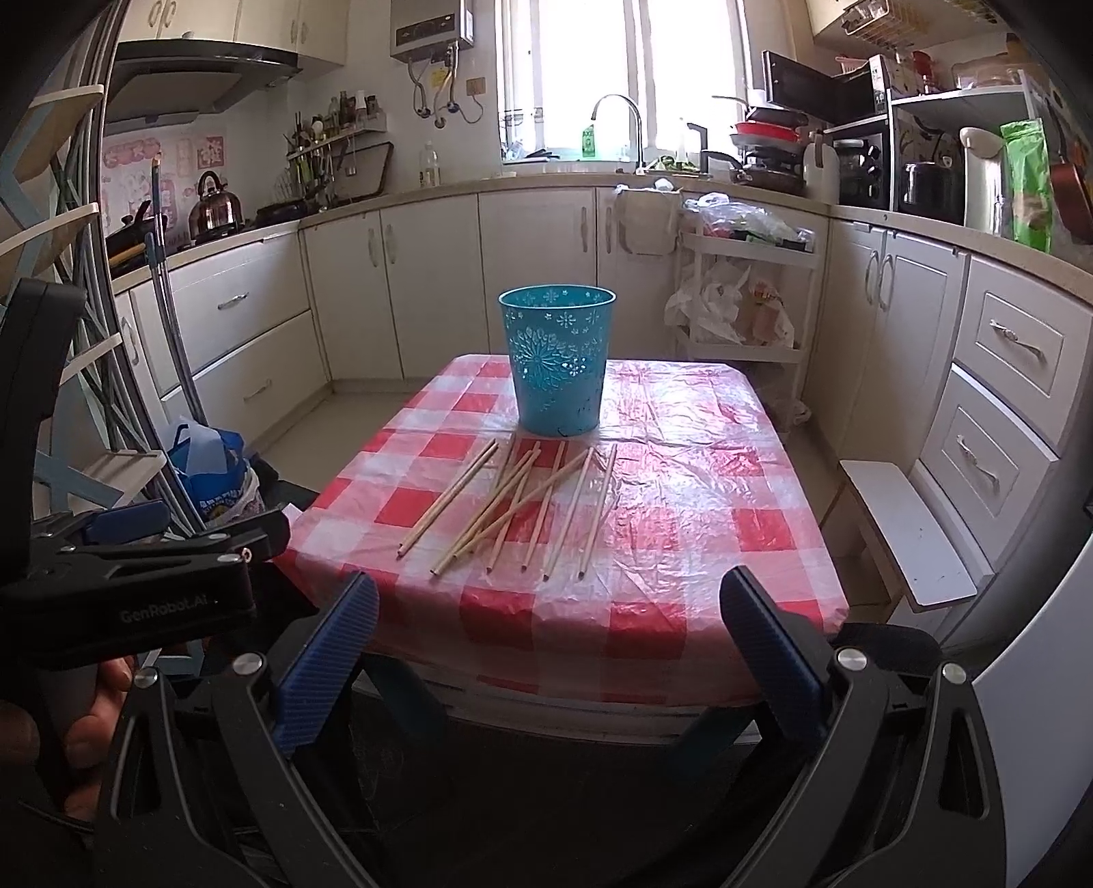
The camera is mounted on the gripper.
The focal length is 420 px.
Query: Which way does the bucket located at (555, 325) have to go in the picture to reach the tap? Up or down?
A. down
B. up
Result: B. up
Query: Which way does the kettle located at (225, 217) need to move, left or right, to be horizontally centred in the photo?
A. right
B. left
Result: A. right
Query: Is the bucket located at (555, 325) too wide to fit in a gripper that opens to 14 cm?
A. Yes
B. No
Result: B. No
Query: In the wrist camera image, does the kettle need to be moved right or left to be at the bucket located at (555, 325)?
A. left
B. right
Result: B. right
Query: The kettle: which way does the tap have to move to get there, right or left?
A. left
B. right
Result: A. left
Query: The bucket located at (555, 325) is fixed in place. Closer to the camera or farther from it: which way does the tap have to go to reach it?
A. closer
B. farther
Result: A. closer
